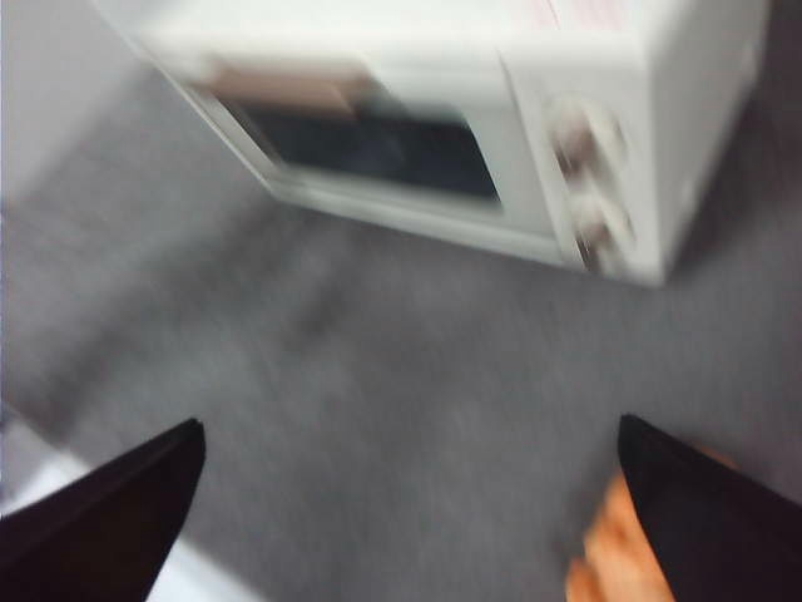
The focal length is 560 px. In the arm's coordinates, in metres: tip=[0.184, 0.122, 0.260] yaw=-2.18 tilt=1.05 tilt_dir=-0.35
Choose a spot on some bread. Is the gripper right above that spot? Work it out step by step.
Bread: at (610, 554)
Where the gripper would land: (588, 592)
Error right in the picture ≈ 0.015 m
Error up in the picture ≈ 0.015 m
Picture right, in the arm's axes = (cos(yaw), sin(yaw)) = (cos(-2.18), sin(-2.18)) = (-0.572, -0.820)
Picture up, in the arm's axes = (-sin(yaw), cos(yaw)) = (0.820, -0.572)
Move = error right * picture right + error up * picture up = 0.015 * (-0.572, -0.820) + 0.015 * (0.820, -0.572) = (0.004, -0.021) m
Goal = tip + move = (0.184, 0.122) + (0.004, -0.021) = (0.188, 0.101) m
Length of the move = sqrt(0.004^2 + (-0.021)^2) = 0.021 m
Lined up (within 0.02 m)? 0.021 >= 0.02, so no
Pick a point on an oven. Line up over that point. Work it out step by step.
Oven: at (427, 113)
Where the gripper would land: (588, 592)
Error right in the picture ≈ -0.024 m
Error up in the picture ≈ 0.220 m
Picture right, in the arm's axes = (cos(yaw), sin(yaw)) = (cos(-2.18), sin(-2.18)) = (-0.572, -0.820)
Picture up, in the arm's axes = (-sin(yaw), cos(yaw)) = (0.820, -0.572)
Move = error right * picture right + error up * picture up = -0.024 * (-0.572, -0.820) + 0.220 * (0.820, -0.572) = (0.194, -0.106) m
Goal = tip + move = (0.184, 0.122) + (0.194, -0.106) = (0.378, 0.016) m
Length of the move = sqrt(0.194^2 + (-0.106)^2) = 0.221 m
Lined up already (within 0.02 m)? 0.221 >= 0.02, so no
